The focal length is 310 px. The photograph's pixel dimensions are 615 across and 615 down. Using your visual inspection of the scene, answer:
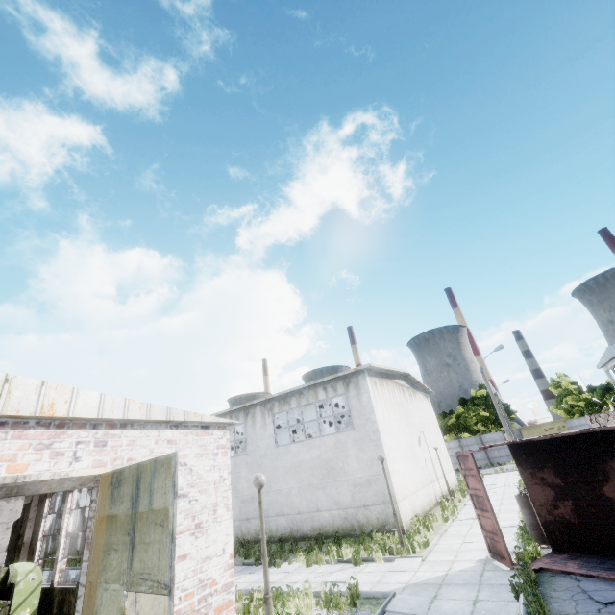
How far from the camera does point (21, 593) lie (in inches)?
411

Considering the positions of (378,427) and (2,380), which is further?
(378,427)

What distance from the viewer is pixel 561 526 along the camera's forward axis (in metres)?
8.98

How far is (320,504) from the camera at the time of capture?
16.9 metres

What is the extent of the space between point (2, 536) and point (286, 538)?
43.4ft

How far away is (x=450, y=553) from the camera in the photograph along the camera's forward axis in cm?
1091

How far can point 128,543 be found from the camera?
198 inches

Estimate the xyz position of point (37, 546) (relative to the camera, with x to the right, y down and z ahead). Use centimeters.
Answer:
(-1107, 980, 1262)

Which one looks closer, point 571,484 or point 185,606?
point 185,606

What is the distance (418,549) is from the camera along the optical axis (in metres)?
11.8

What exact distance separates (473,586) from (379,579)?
2.90 m

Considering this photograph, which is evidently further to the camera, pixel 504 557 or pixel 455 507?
pixel 455 507

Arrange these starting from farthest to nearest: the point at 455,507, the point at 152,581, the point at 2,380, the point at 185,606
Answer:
the point at 455,507, the point at 185,606, the point at 2,380, the point at 152,581

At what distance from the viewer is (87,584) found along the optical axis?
5398 millimetres

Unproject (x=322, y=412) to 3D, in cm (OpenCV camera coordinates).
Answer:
(157, 1108, 3238)

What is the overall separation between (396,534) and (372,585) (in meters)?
5.35

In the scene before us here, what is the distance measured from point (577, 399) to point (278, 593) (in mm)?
59922

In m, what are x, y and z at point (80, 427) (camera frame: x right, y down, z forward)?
(-4.63, 2.44, 6.27)

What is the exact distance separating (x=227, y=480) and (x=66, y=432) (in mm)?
4381

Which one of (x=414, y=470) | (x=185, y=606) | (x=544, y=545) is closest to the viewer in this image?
(x=185, y=606)

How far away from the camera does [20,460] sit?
211 inches

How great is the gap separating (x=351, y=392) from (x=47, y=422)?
47.6ft

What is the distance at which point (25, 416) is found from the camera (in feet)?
18.0
